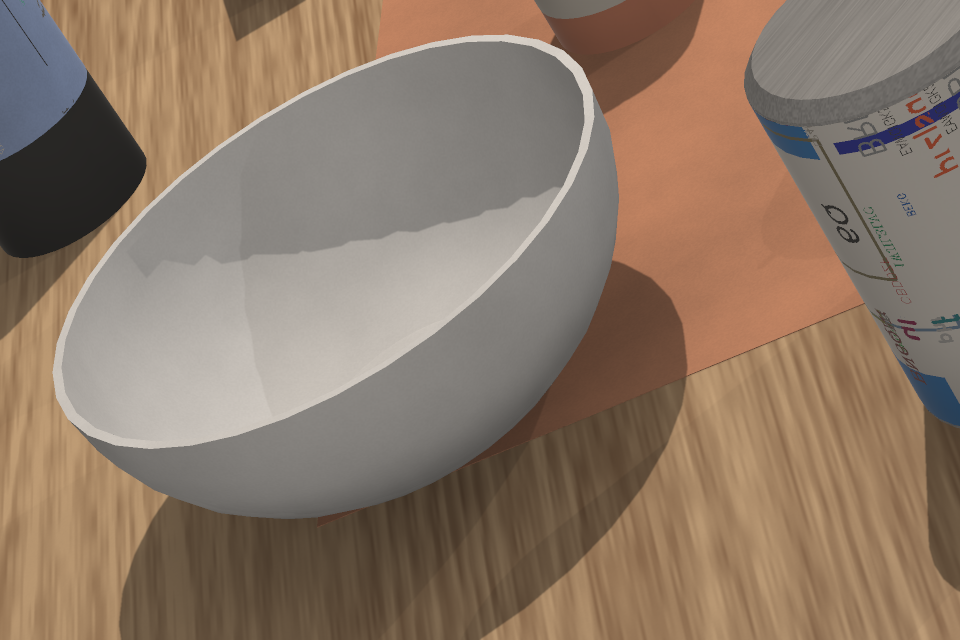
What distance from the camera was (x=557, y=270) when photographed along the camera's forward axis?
102.2cm

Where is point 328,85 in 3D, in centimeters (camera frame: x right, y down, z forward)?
(-4.6, -7.1, 114.8)

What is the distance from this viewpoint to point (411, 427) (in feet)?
3.331

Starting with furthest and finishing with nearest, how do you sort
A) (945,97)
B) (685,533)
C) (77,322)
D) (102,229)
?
(102,229) → (77,322) → (685,533) → (945,97)

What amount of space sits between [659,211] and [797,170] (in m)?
0.203

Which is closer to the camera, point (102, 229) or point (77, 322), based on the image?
point (77, 322)

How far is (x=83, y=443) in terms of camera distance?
1.196m

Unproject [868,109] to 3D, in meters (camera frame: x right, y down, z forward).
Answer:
(0.092, -0.050, 0.898)

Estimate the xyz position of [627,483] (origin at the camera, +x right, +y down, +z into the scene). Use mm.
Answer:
(40, 44, 1026)

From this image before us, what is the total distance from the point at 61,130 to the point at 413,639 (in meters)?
0.338

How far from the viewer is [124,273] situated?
3.724 feet

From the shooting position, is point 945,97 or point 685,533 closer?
point 945,97

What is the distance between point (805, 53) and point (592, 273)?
13.5cm

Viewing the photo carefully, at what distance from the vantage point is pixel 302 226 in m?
1.159

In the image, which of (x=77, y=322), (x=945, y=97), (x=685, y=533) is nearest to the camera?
(x=945, y=97)

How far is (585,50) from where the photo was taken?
122.8 centimetres

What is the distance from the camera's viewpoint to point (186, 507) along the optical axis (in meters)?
1.134

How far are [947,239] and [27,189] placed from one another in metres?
0.467

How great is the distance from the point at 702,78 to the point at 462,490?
0.600 feet

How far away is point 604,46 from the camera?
1222 mm

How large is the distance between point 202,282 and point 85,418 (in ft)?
0.291

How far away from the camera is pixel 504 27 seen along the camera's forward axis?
1.274 metres
